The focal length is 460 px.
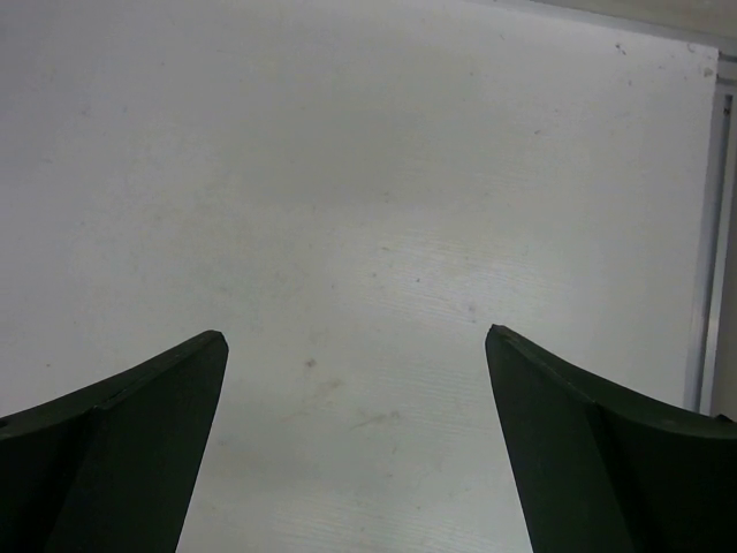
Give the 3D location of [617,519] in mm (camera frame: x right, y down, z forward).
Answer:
(39, 38, 72)

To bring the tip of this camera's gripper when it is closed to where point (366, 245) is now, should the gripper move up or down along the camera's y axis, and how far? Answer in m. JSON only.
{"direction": "up", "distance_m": 0.054}

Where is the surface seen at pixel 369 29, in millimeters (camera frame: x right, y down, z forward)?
(-2, -278, 501)

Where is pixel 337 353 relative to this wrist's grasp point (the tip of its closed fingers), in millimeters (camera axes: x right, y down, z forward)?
(-28, 54, 307)

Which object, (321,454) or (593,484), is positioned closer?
(593,484)

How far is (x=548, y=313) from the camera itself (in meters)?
0.462

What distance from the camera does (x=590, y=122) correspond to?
48.9cm

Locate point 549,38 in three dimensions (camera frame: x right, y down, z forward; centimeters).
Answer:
(19.9, -26.8, 50.1)

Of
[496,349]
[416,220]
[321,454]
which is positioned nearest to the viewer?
[496,349]

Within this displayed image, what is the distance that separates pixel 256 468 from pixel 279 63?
1.390 feet

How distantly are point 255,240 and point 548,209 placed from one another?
30.8 centimetres

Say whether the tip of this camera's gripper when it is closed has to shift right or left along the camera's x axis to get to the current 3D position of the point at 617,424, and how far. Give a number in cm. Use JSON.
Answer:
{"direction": "right", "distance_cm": 4.4}

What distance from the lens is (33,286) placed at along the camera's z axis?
464 millimetres

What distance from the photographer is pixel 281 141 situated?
19.05 inches

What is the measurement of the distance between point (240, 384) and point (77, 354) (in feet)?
0.553

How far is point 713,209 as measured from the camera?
484mm

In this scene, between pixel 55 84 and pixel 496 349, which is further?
pixel 55 84

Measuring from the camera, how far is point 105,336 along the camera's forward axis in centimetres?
45.8

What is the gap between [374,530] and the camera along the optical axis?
435 millimetres

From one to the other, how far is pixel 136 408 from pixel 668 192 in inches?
21.42

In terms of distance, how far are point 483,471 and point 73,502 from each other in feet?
1.404

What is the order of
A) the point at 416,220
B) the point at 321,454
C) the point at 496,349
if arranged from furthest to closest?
the point at 416,220
the point at 321,454
the point at 496,349

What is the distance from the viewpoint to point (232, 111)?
488 mm

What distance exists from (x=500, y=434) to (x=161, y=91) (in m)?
0.506

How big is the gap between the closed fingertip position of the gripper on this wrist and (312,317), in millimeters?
317

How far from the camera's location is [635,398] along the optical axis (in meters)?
0.084

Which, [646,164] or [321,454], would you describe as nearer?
[321,454]
